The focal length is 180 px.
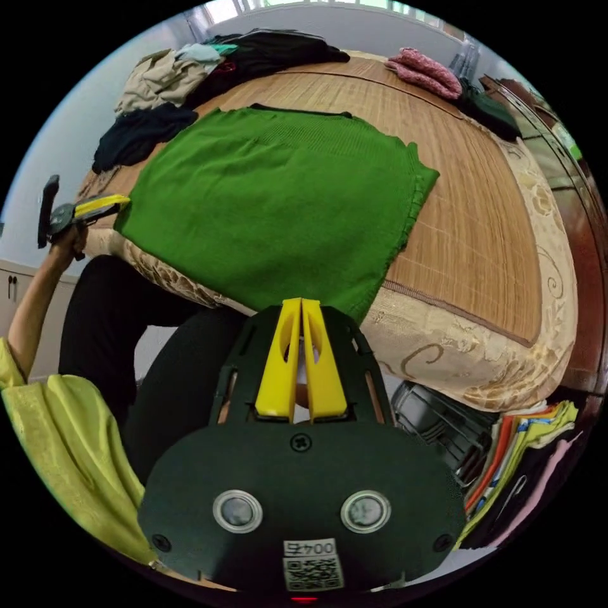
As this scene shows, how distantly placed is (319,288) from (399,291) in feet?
0.301

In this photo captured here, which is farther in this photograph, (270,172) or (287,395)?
(270,172)

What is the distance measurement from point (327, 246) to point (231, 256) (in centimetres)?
10.7

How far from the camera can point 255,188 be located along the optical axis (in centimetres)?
18.2

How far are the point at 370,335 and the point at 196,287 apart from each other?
9.36 inches

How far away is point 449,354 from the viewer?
18.2cm

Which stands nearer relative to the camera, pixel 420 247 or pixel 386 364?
pixel 420 247

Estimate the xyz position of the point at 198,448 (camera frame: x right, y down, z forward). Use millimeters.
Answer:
(-34, 45, 39)

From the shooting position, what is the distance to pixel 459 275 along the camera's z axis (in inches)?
6.94

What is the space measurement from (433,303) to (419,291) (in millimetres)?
24

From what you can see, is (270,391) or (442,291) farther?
(442,291)

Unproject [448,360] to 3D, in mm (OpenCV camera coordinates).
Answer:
(199, 72, 188)

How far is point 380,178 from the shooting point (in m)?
0.165

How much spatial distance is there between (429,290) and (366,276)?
0.089 m

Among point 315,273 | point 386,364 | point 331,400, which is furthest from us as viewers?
point 386,364

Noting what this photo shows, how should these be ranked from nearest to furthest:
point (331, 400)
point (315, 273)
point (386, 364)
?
point (331, 400) < point (315, 273) < point (386, 364)

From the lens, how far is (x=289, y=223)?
174 mm

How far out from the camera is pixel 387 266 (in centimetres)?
16.0

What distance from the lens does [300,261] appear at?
0.174m

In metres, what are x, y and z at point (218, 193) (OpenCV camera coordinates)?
(-0.114, -0.152, 0.188)

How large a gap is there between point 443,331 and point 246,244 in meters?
0.255

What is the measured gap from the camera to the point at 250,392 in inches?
2.50

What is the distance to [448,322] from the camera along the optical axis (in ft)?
0.570
